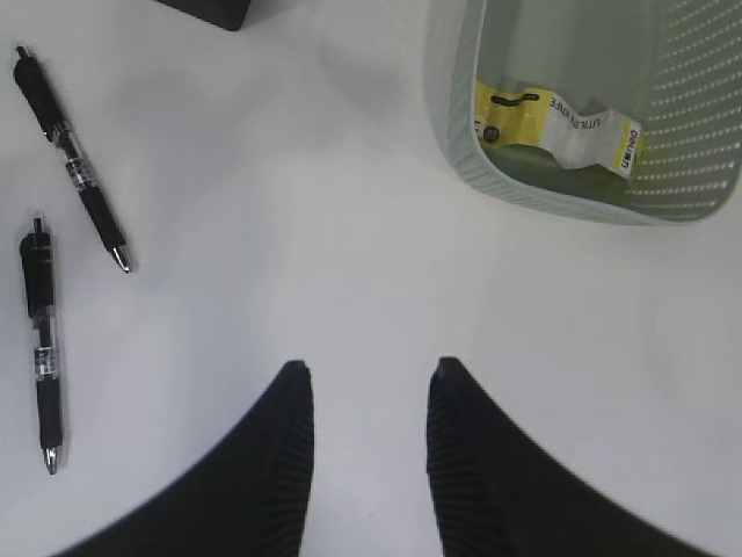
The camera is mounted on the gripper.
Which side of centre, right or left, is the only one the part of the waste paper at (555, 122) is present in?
Right.
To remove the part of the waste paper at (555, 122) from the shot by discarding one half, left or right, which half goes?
Right.
